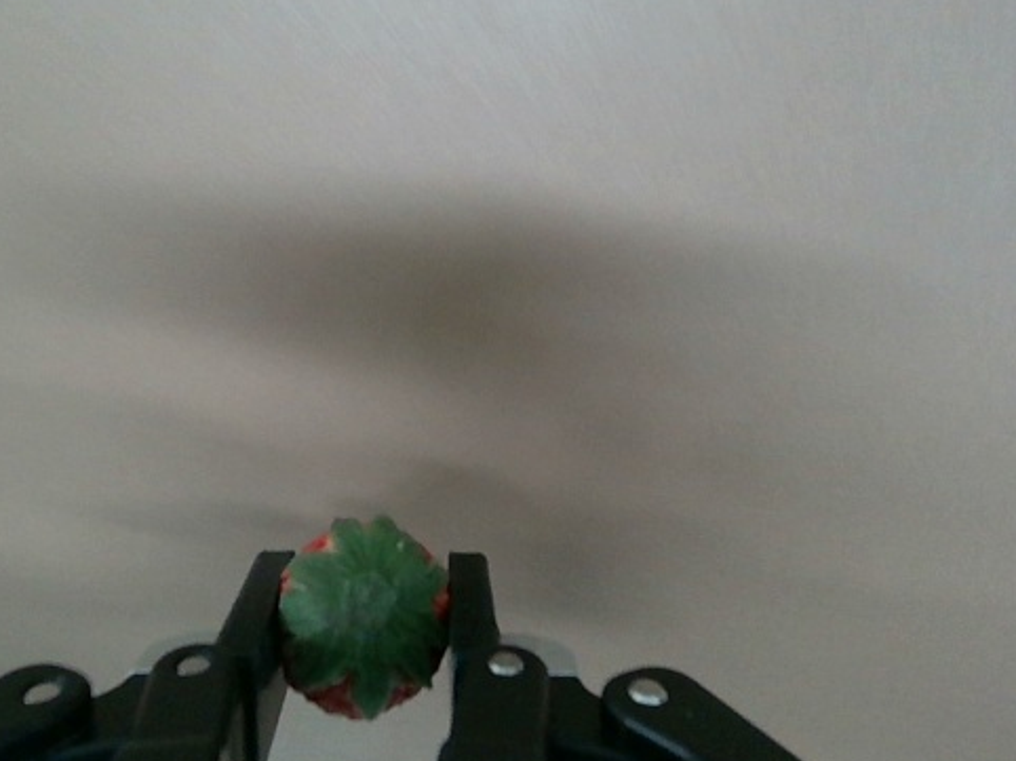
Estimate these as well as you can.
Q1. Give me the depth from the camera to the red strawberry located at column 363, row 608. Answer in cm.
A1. 13.3

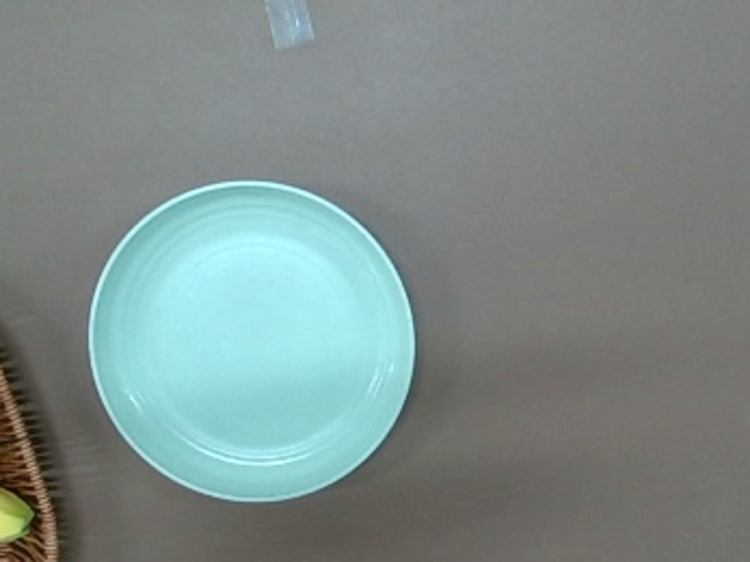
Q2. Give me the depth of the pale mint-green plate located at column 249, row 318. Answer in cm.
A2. 52.6

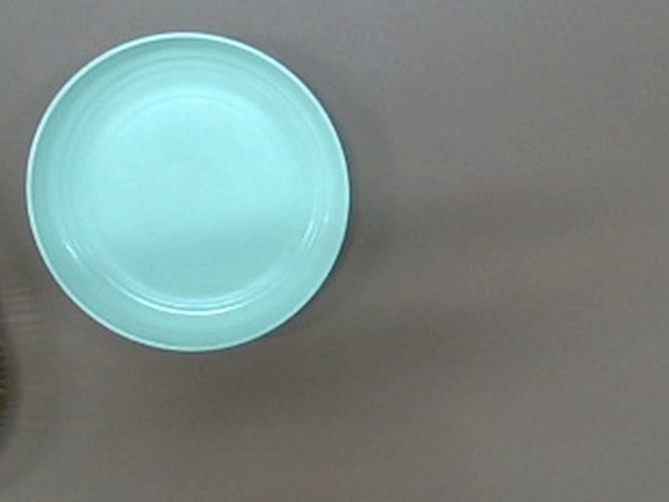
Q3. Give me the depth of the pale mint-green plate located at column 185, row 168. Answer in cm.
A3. 52.7

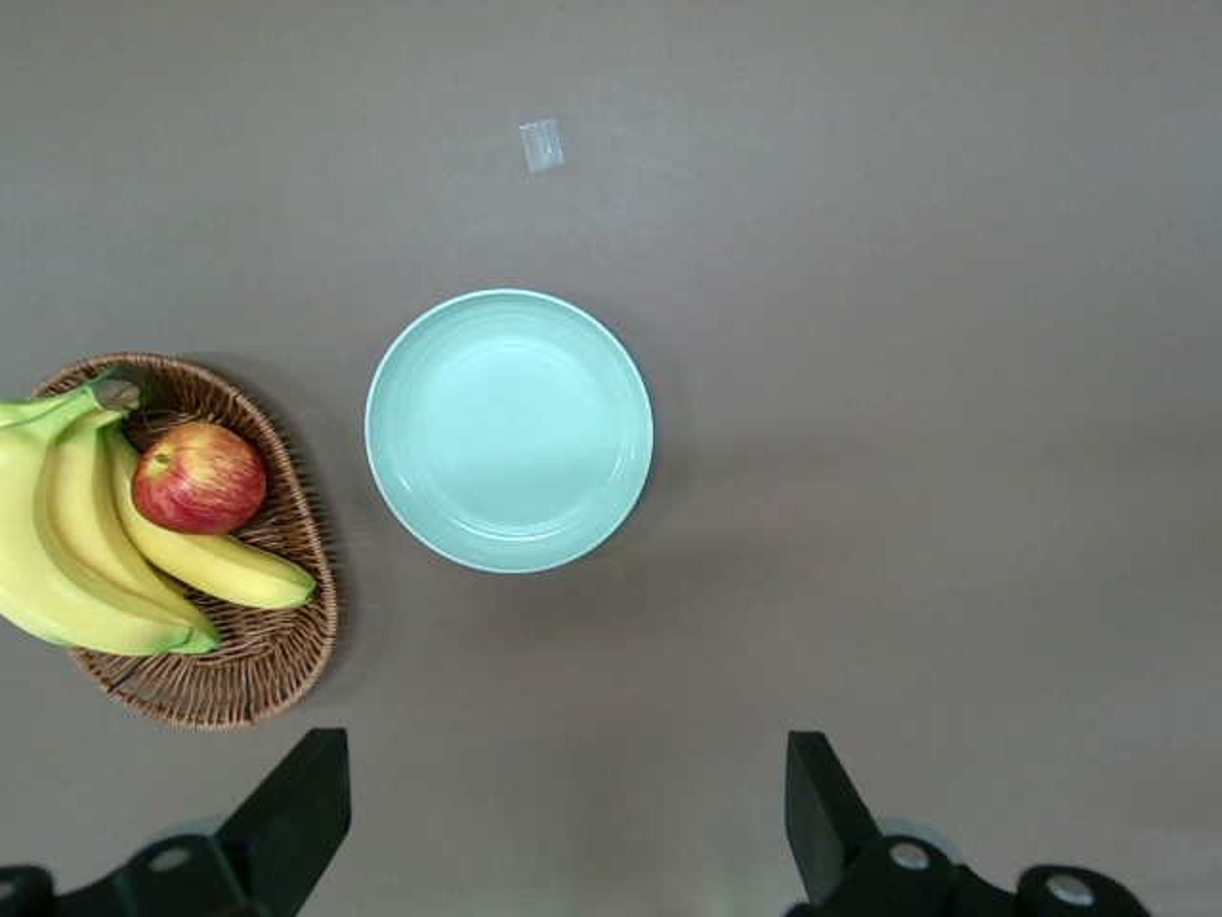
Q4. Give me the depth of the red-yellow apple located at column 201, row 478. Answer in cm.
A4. 46.2

